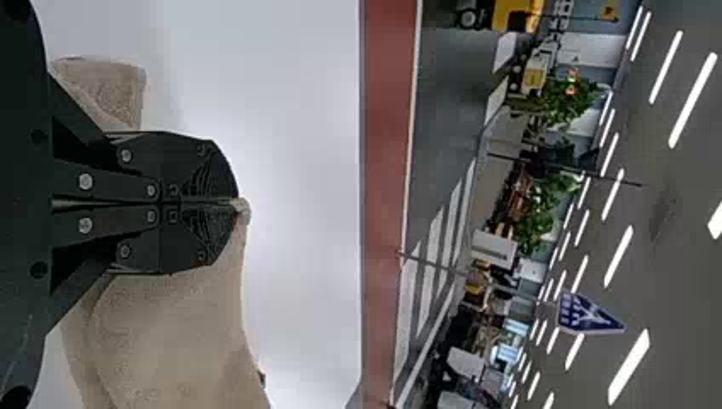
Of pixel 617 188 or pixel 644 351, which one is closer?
pixel 644 351

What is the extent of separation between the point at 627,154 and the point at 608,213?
51.90 inches

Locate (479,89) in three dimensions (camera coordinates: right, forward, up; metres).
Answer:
(1.793, 5.581, 1.722)

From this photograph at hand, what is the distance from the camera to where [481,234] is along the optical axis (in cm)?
767.9

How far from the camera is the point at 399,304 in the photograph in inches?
175.47

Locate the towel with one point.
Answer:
[179, 333]

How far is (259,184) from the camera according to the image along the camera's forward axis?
465 mm

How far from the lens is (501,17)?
3535 millimetres

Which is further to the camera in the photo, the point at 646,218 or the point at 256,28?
the point at 646,218

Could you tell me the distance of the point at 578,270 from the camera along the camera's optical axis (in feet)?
30.70

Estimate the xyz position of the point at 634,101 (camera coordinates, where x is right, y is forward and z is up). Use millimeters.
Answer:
(6475, 8654, 2408)

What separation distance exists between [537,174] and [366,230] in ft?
38.79

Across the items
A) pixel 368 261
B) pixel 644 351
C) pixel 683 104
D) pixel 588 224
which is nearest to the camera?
pixel 368 261

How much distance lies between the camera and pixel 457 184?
5.78 metres

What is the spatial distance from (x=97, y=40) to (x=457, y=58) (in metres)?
4.28

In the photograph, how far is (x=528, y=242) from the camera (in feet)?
33.68

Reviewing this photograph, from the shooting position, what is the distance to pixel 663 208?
16.197ft

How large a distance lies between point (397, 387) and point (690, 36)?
7305mm
